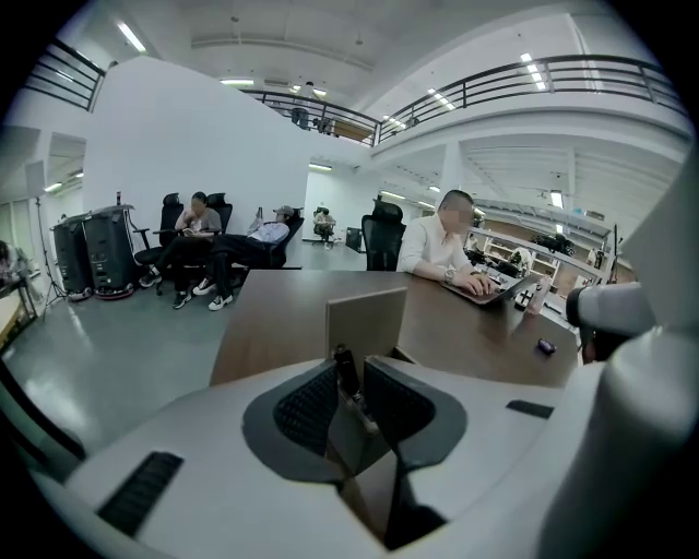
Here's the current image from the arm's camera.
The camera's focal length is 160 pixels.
The camera sees the spot at x=246, y=144 at a depth of 1.55 m.
The z-distance from the camera to the spot at x=474, y=306 is 0.55 m.
The estimated depth of the spot at x=323, y=265 from the camera is 3.27 m.
The additional distance from the camera to the spot at x=217, y=275, beyond the spot at x=276, y=298, is 0.97 m.
From the viewpoint of this photo, the spot at x=321, y=130 is 3.20 m away.
Along the camera's viewing axis, the spot at x=426, y=348 is 0.31 m out.
